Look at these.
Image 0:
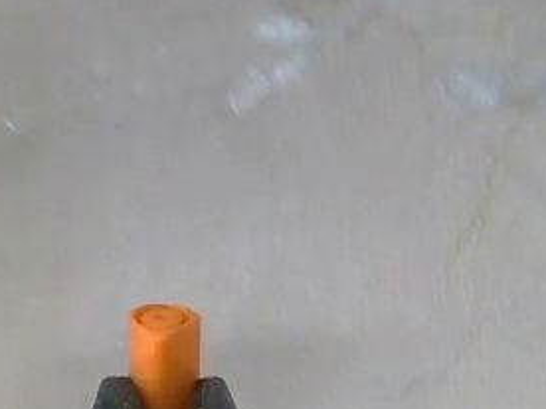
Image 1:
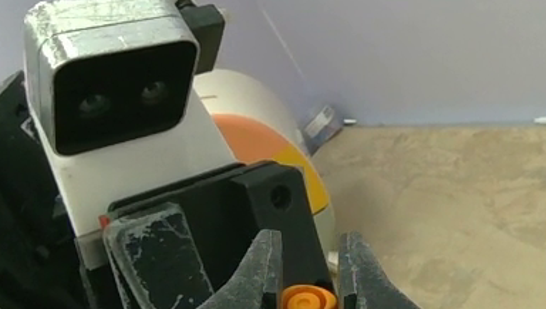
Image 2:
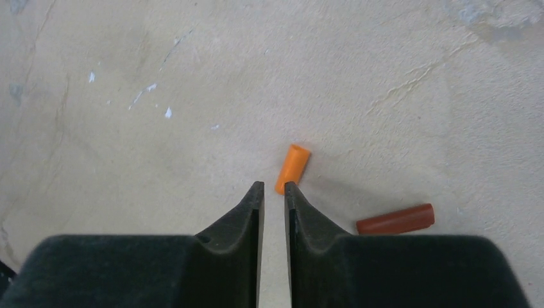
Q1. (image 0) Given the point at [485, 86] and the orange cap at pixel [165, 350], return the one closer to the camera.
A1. The orange cap at pixel [165, 350]

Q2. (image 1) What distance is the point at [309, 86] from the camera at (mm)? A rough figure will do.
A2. Roughly 1005 mm

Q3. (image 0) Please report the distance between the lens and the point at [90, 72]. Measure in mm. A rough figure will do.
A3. Roughly 359 mm

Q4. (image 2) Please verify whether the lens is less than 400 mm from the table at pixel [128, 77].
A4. Yes

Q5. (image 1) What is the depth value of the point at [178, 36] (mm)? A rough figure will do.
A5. Roughly 169 mm

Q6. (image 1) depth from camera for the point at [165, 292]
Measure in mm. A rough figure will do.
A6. Roughly 166 mm

